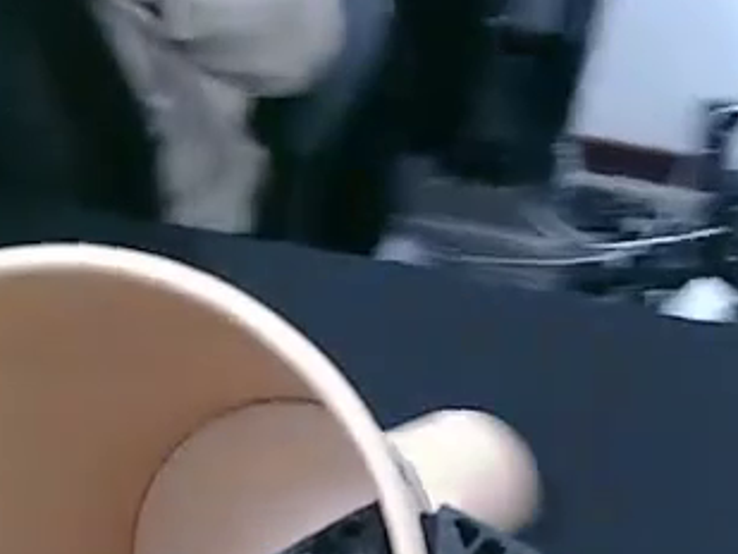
Taking depth into account, the spot at pixel <681, 53> and the spot at pixel <397, 516> are 144 cm apart.
A string stretched from the spot at pixel <445, 292> to the spot at pixel <173, 500> would measure 33 cm.
Along the camera's viewing axis, the spot at pixel <681, 53> is 146 cm out.
distance from the spot at pixel <696, 488> to the spot at pixel <154, 533> is roughly 31 cm
Comparing the spot at pixel <154, 533> with the spot at pixel <629, 390>, the nearer to the camera is the spot at pixel <154, 533>.
